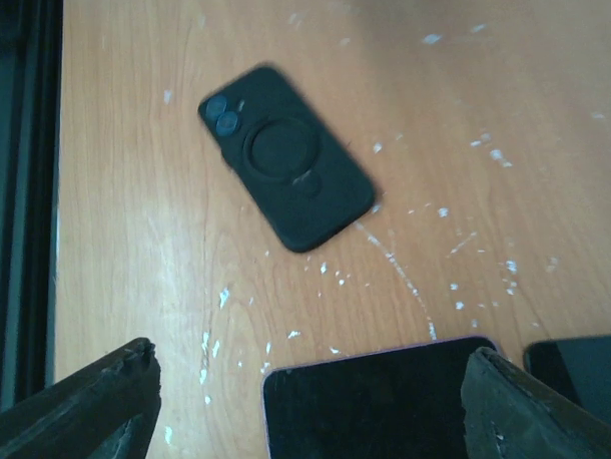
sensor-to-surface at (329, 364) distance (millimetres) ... 244
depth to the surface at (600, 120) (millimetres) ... 278
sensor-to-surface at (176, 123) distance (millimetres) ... 320
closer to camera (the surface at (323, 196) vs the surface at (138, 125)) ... surface at (323, 196)
